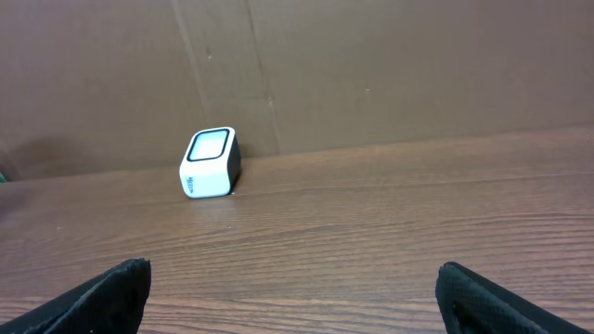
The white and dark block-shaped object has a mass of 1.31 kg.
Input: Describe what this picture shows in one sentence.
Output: A small white and dark block-shaped object sits on a brown wood-grain surface near a plain brown backdrop, with two dark gripper tips at the bottom corners.
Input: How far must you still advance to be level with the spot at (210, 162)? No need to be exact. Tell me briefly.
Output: The spot at (210, 162) is 0.40 meters ahead.
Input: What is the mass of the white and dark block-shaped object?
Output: Its mass is 1.31 kg.
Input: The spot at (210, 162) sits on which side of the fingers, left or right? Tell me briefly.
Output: Easy: left.
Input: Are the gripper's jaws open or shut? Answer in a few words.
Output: Open, wide apart
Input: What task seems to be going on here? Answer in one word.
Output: Grasping
